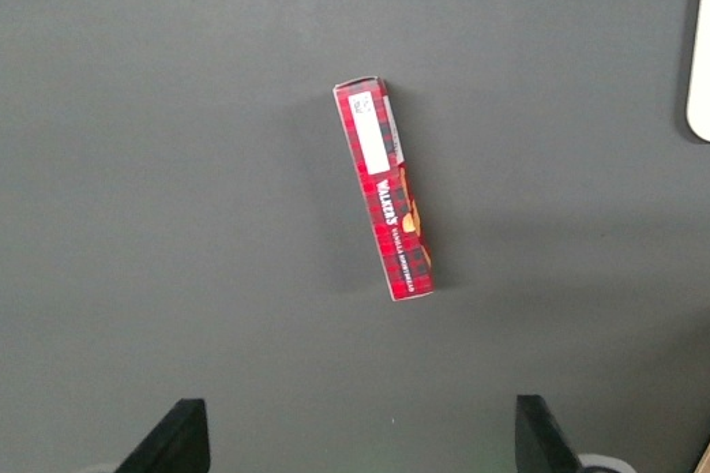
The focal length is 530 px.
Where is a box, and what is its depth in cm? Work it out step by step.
Position in the image: (363, 101)
Edges: (356, 79), (416, 295)
Span in pixels = √((416 − 356)² + (295 − 79)²) = 224 px
True span ≈ 21.5 cm
Depth = focal length × true span ÷ span in pixels = 530 × 21.5 ÷ 224 = 50.9 cm
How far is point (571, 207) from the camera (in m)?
0.587
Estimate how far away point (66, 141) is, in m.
0.604
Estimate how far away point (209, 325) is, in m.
0.655
